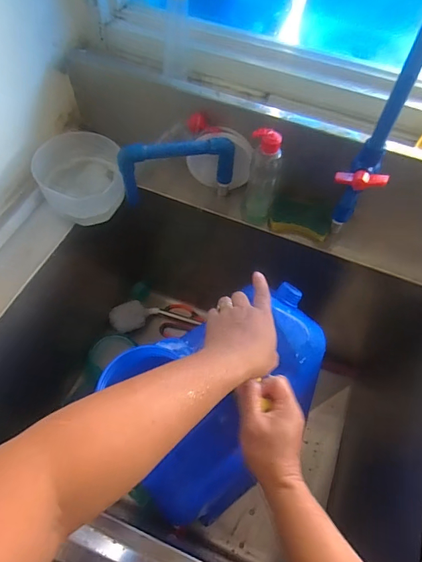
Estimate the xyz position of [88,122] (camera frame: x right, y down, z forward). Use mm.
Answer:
(-233, -301, 725)

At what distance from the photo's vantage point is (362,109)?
0.626 metres

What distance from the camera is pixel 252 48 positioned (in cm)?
60.9

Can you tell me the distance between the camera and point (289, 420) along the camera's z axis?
0.422m

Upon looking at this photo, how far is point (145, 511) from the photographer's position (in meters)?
0.688

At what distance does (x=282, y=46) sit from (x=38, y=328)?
2.005 feet

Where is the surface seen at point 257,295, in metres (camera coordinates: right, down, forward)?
(0.059, 0.019, 0.489)

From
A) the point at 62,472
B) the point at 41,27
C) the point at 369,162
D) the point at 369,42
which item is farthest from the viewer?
the point at 369,42

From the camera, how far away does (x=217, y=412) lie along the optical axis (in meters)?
0.454

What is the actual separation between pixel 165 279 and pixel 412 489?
2.329 feet

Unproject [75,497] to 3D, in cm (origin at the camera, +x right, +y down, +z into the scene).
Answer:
(-8.8, 14.1, 24.9)

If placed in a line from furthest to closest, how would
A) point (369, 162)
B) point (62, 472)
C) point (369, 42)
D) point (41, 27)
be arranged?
point (369, 42)
point (41, 27)
point (369, 162)
point (62, 472)

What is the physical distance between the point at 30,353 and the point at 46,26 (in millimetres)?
529

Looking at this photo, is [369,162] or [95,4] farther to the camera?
[95,4]

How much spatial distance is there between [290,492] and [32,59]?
0.684 meters

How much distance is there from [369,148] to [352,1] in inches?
13.48

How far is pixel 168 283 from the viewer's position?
103.6 centimetres

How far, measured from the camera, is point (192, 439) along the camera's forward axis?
45.0 cm

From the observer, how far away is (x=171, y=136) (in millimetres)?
601

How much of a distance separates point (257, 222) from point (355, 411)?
48.3cm

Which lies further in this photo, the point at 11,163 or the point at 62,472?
the point at 11,163

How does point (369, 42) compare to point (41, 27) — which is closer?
point (41, 27)

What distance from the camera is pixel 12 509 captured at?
21.2 centimetres
